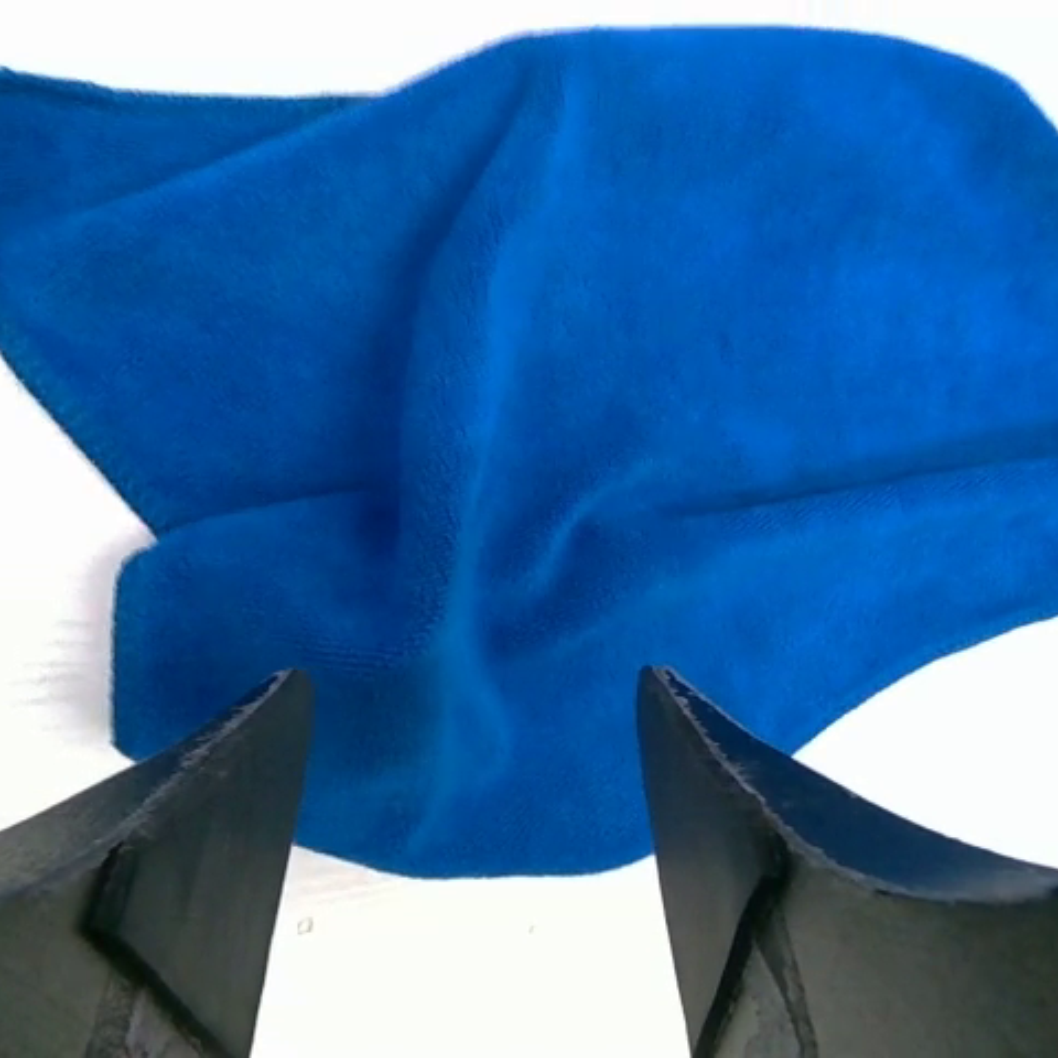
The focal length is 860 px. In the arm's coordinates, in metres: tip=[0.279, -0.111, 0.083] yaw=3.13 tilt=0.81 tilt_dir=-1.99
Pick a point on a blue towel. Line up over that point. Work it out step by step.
Blue towel: pixel (737, 358)
Where the gripper would land: (392, 614)
Gap right in the image ≈ 0.101 m
Gap up in the image ≈ 0.063 m
Image right, in the arm's axes = (cos(yaw), sin(yaw)) = (cos(3.13), sin(3.13)) = (-1.000, 0.012)
Image up, in the arm's axes = (-sin(yaw), cos(yaw)) = (-0.012, -1.000)
Move = gap right * image right + gap up * image up = 0.101 * (-1.000, 0.012) + 0.063 * (-0.012, -1.000) = (-0.102, -0.062) m
Target = tip + move = (0.279, -0.111) + (-0.102, -0.062) = (0.177, -0.173) m
Length of the move = sqrt((-0.102)^2 + (-0.062)^2) = 0.119 m
Lined up already (within 0.02 m)? 0.119 >= 0.02, so no
